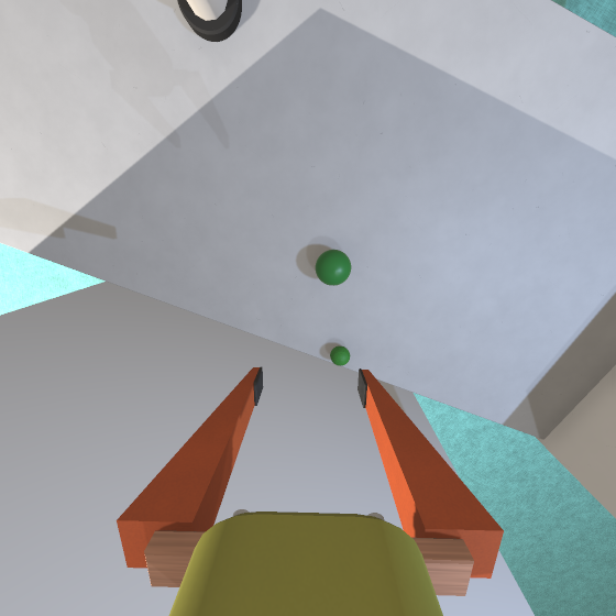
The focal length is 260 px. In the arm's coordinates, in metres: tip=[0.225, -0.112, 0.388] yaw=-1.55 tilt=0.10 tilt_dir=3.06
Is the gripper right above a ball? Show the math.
Ball: at (333, 267)
Spot straight below the gripper: (313, 268)
Gap right in the picture ≈ 0.035 m
Gap up in the picture ≈ 0.015 m
Picture right, in the arm's axes = (cos(yaw), sin(yaw)) = (cos(-1.55), sin(-1.55)) = (0.021, -1.000)
Picture up, in the arm's axes = (-sin(yaw), cos(yaw)) = (1.000, 0.021)
Move = gap right * picture right + gap up * picture up = 0.035 * (0.021, -1.000) + 0.015 * (1.000, 0.021) = (0.016, -0.035) m
Goal = tip + move = (0.225, -0.112) + (0.016, -0.035) = (0.241, -0.147) m
Length of the move = sqrt(0.016^2 + (-0.035)^2) = 0.038 m
Lined up (within 0.02 m)? 0.038 >= 0.02, so no
